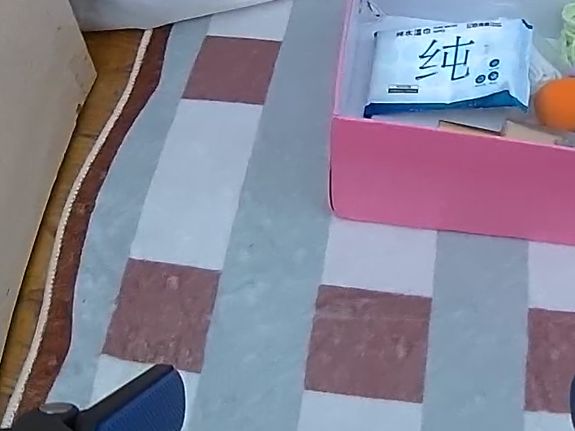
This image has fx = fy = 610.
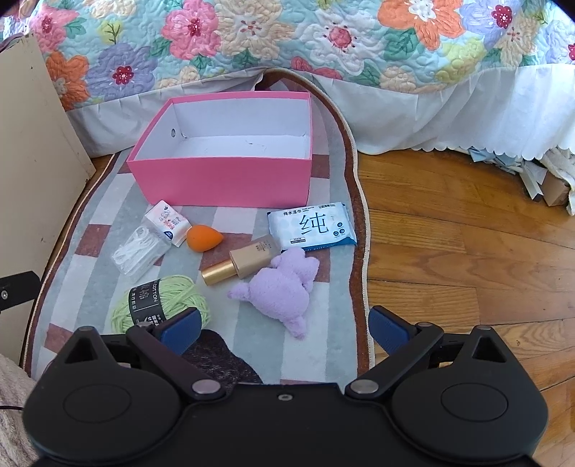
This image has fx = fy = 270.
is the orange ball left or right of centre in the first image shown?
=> right
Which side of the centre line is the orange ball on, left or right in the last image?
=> left
